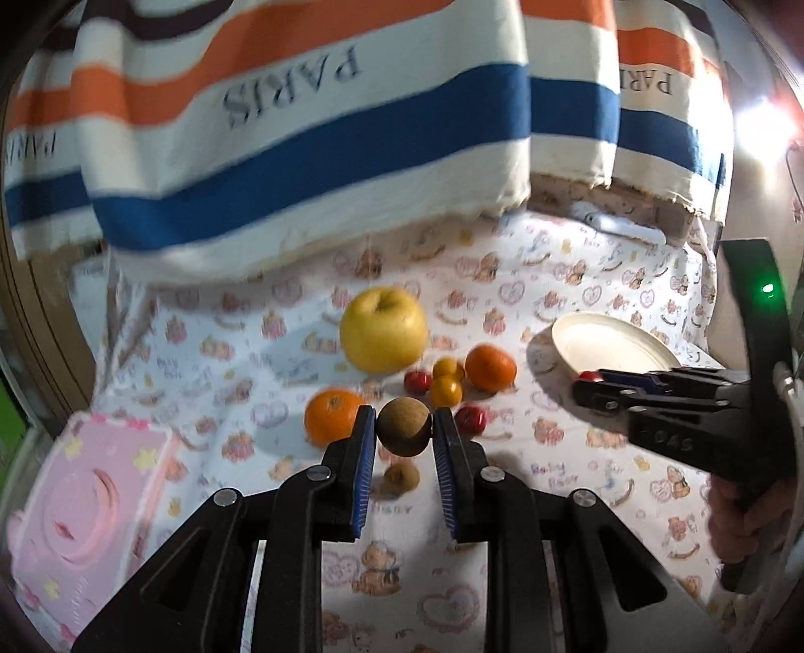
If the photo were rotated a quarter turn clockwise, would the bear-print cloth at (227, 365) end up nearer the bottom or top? top
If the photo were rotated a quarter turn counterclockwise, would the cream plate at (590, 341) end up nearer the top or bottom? top
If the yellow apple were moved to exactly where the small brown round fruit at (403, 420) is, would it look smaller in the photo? no
